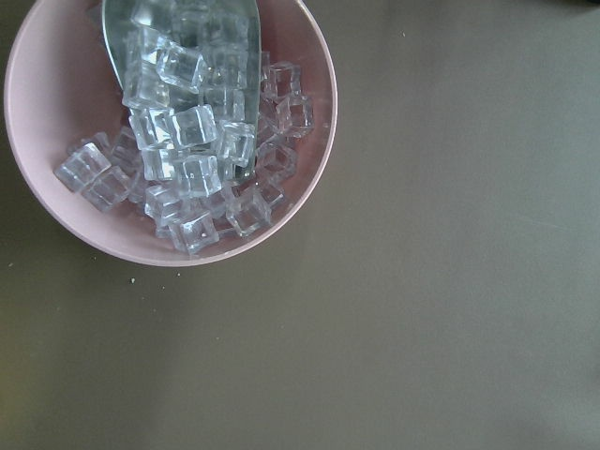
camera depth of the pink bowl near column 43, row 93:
28.1 cm.
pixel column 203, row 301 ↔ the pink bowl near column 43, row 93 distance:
19.0 cm.
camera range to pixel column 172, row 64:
26.4 cm.
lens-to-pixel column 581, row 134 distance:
37.2 cm.
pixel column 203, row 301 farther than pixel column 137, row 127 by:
8.7 cm.
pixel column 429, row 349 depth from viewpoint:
36.9 cm.
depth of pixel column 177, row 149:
27.1 cm.
